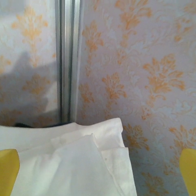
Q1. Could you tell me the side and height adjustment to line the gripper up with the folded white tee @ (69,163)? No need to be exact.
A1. Left: 3 cm / down: 7 cm

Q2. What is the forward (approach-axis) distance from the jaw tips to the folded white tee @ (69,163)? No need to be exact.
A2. 6 cm

